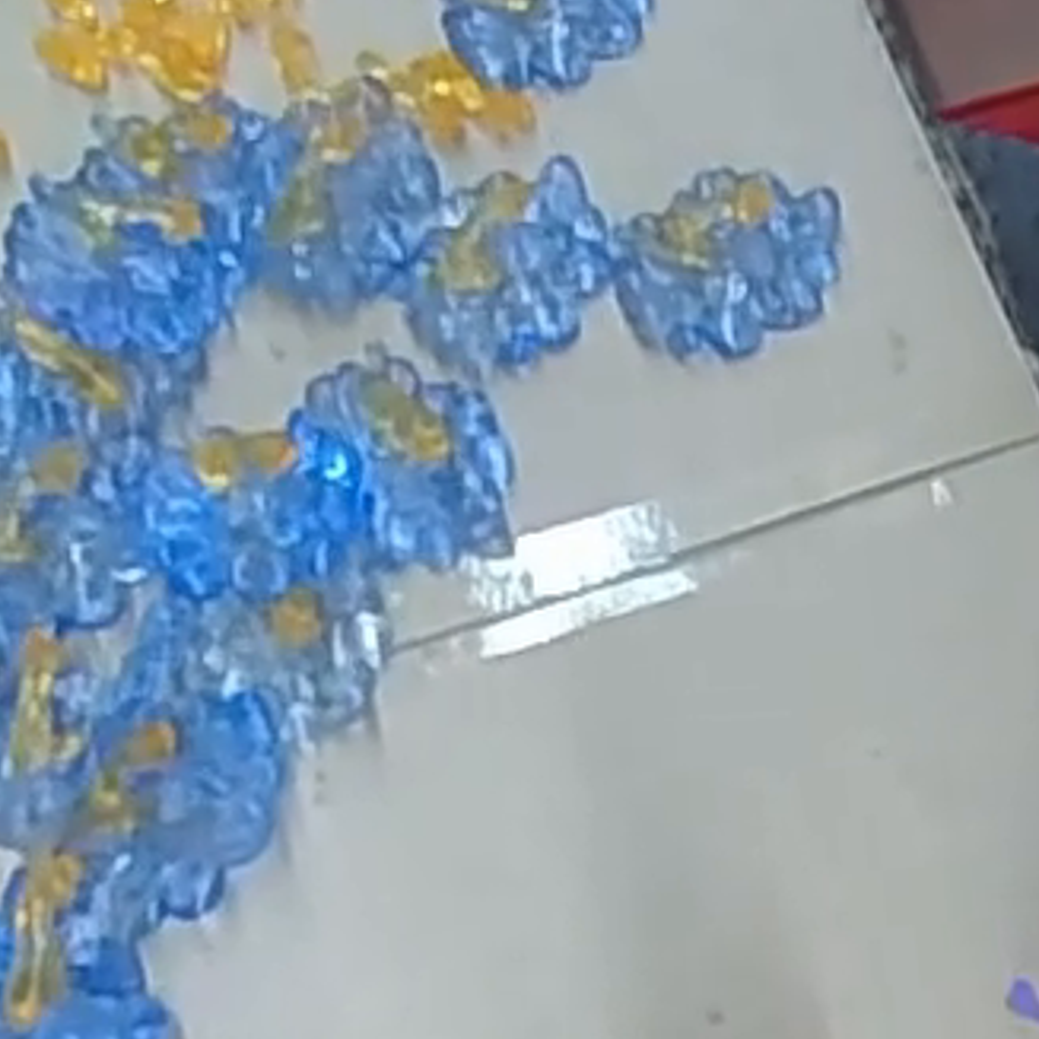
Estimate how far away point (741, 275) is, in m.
0.328
